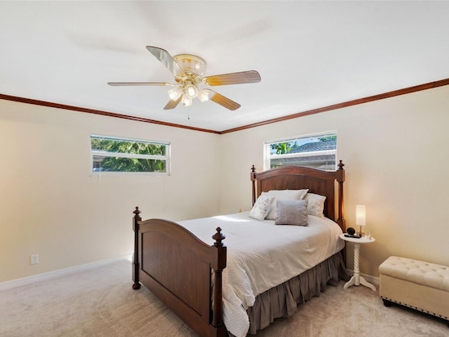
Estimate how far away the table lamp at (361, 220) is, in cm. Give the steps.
Edge pixels: (360, 204), (360, 236)
Real size ≈ 38.3 cm
Apparent size = 236 − 204 = 32 px
Focal length ≈ 230 px
Distance = focal length × real size ÷ apparent size = 230 × 38.3 ÷ 32 = 275.3 cm
